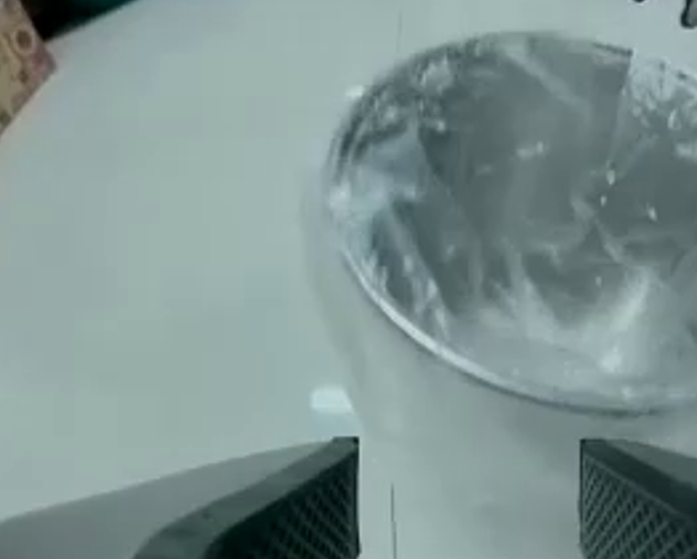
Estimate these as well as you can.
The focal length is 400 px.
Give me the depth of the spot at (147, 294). About 57.7 cm
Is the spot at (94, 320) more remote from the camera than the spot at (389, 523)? Yes
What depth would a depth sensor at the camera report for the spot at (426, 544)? About 34.3 cm
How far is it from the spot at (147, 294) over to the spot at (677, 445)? About 69.0 cm
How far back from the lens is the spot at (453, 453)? About 37.8 cm
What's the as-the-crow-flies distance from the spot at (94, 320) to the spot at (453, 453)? About 52.4 cm
